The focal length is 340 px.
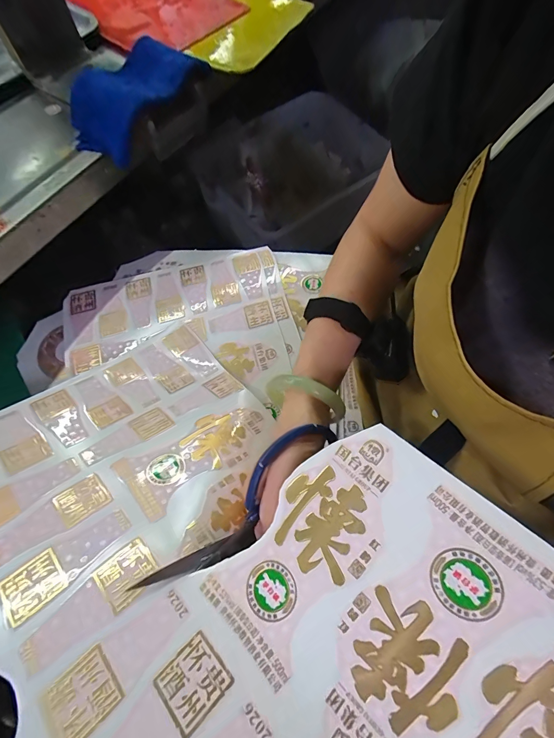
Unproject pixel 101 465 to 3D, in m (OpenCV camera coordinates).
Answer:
(-0.157, 0.086, 0.305)

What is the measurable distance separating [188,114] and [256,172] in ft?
2.655

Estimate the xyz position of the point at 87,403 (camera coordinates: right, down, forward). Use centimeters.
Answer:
(-20.4, 3.7, 36.8)

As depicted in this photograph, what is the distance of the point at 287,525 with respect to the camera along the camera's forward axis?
230 mm

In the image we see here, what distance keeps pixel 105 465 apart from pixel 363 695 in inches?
9.87

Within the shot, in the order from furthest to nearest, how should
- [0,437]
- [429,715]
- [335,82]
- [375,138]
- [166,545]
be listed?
[375,138] > [335,82] > [0,437] > [166,545] > [429,715]

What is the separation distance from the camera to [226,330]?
1.498ft

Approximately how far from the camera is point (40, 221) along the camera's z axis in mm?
404

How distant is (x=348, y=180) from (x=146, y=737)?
4.714ft

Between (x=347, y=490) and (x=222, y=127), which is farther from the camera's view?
(x=222, y=127)

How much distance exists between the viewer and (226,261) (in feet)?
1.670

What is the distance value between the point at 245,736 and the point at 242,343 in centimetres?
35.2

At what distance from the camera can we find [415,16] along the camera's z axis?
42.30 inches

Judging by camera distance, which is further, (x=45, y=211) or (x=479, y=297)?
(x=45, y=211)

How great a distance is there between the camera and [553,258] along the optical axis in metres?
0.170

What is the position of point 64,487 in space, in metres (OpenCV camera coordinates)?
(-0.179, 0.100, 0.288)

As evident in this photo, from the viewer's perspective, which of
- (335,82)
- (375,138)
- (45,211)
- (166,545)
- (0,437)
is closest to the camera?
(166,545)

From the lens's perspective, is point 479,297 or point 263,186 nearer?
point 479,297

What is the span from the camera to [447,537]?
0.629ft

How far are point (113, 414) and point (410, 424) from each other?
31.3cm

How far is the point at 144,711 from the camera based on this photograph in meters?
0.193

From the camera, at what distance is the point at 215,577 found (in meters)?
0.235

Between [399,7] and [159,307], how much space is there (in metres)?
1.314
